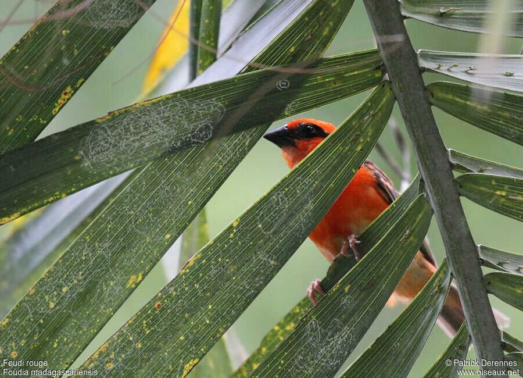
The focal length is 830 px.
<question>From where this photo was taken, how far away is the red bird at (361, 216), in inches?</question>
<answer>approx. 14.7 in</answer>
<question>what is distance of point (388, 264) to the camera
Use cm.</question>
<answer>approx. 26.2 cm</answer>
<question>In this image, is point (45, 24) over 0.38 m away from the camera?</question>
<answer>no</answer>
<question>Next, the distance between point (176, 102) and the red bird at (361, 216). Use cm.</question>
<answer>approx. 15.1 cm</answer>
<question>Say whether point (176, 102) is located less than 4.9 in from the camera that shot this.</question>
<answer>no</answer>
